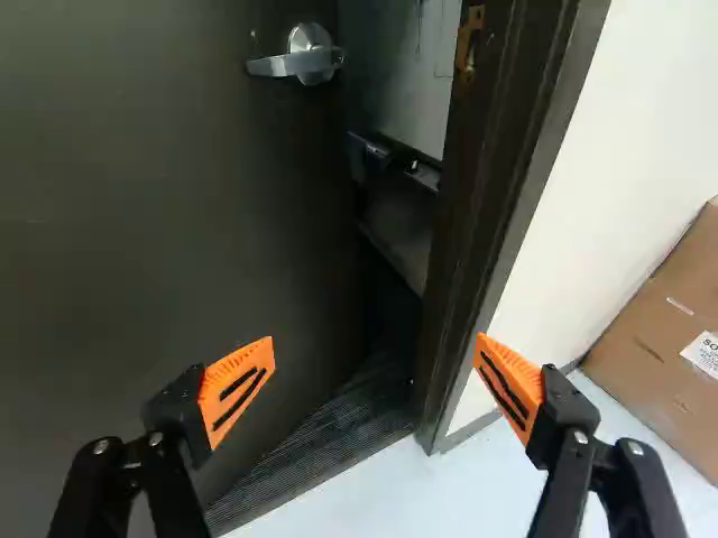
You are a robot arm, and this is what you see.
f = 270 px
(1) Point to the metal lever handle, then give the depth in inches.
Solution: column 294, row 63, 14.5 inches
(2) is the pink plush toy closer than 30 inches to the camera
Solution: I don't see a pink plush toy.
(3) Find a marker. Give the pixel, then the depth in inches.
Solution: I don't see any marker in this image.
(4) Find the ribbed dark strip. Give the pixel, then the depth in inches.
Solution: column 325, row 450, 34.1 inches
